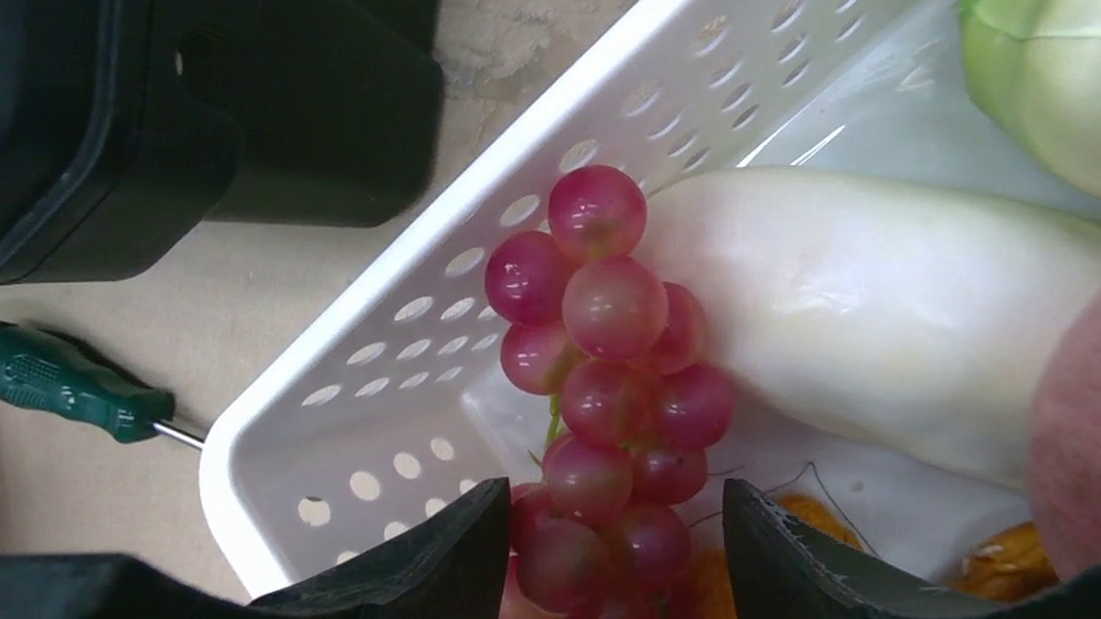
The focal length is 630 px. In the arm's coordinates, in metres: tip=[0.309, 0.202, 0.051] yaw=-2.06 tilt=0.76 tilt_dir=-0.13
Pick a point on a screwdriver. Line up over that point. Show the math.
Screwdriver: at (61, 381)
Going straight down, the gripper lands at: (616, 493)
Gap right in the picture ≈ -0.215 m
Gap up in the picture ≈ 0.017 m
Picture right, in the arm's axes = (cos(yaw), sin(yaw)) = (cos(-2.06), sin(-2.06)) = (-0.470, -0.883)
Picture up, in the arm's axes = (-sin(yaw), cos(yaw)) = (0.883, -0.470)
Move = gap right · picture right + gap up · picture up = -0.215 · (-0.470, -0.883) + 0.017 · (0.883, -0.470) = (0.116, 0.182) m
New position = tip + move = (0.309, 0.202) + (0.116, 0.182) = (0.425, 0.384) m
Distance to move = √(0.116² + 0.182²) = 0.216 m
Lined up before moving (within 0.02 m)? 0.216 ≥ 0.02, so no
